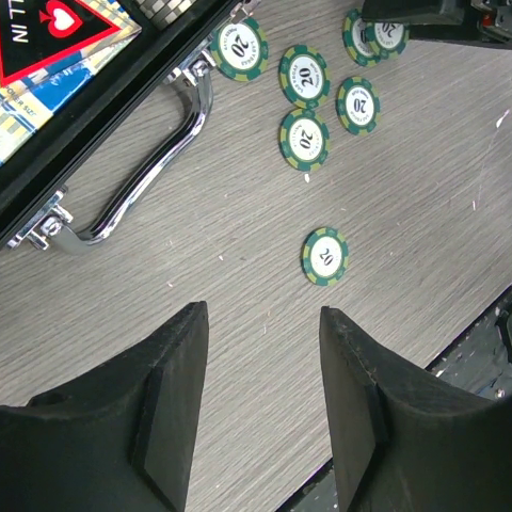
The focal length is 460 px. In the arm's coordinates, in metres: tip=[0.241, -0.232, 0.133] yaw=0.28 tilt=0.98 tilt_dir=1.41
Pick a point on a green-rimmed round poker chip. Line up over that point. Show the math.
Green-rimmed round poker chip: pixel (355, 98)
Where the gripper would land: (144, 287)
Offset right in the picture ≈ 0.145 m
Offset up in the picture ≈ 0.126 m
Picture right, in the arm's axes = (cos(yaw), sin(yaw)) = (cos(0.28), sin(0.28)) = (0.961, 0.276)
Picture up, in the arm's axes = (-sin(yaw), cos(yaw)) = (-0.276, 0.961)
Move = offset right × picture right + offset up × picture up = 0.145 × (0.961, 0.276) + 0.126 × (-0.276, 0.961) = (0.105, 0.161) m
Target = tip + move = (0.241, -0.232) + (0.105, 0.161) = (0.346, -0.071) m
Length of the move = √(0.105² + 0.161²) = 0.192 m
Lined up already (within 0.02 m)? 0.192 ≥ 0.02, so no
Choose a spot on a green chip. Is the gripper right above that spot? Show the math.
Green chip: pixel (302, 64)
Where the gripper would land: (144, 287)
Offset right in the picture ≈ 0.099 m
Offset up in the picture ≈ 0.138 m
Picture right, in the arm's axes = (cos(yaw), sin(yaw)) = (cos(0.28), sin(0.28)) = (0.961, 0.276)
Picture up, in the arm's axes = (-sin(yaw), cos(yaw)) = (-0.276, 0.961)
Move = offset right × picture right + offset up × picture up = 0.099 × (0.961, 0.276) + 0.138 × (-0.276, 0.961) = (0.057, 0.160) m
Target = tip + move = (0.241, -0.232) + (0.057, 0.160) = (0.298, -0.072) m
Length of the move = √(0.057² + 0.160²) = 0.170 m
Lined up (within 0.02 m)? 0.170 ≥ 0.02, so no
